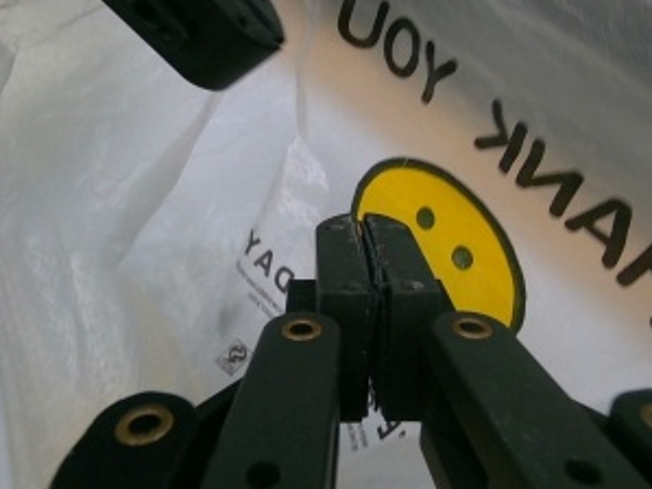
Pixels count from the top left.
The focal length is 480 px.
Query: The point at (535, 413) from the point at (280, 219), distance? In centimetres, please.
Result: Around 26.7 centimetres
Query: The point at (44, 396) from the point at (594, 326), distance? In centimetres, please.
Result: Around 36.5 centimetres
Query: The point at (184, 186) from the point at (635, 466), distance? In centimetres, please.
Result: Around 38.5 centimetres
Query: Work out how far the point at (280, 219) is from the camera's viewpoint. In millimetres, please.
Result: Around 312 millimetres
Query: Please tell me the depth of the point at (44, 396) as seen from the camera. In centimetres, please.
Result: Around 35.2 centimetres
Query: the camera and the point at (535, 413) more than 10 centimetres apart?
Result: No
